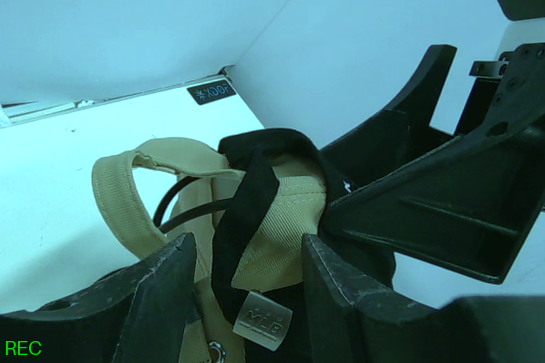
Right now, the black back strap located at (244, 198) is 1.9 centimeters from the gripper tips.
